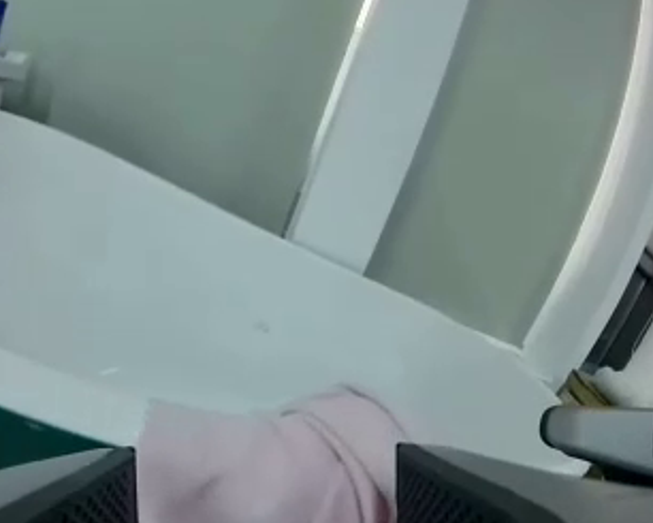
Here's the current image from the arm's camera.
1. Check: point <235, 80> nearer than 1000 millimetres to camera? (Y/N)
Y
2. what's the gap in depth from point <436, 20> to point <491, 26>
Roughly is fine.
156 millimetres
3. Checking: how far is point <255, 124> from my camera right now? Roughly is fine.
838 millimetres
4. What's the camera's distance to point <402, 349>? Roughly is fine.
833 millimetres
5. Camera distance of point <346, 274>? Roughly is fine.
790 millimetres
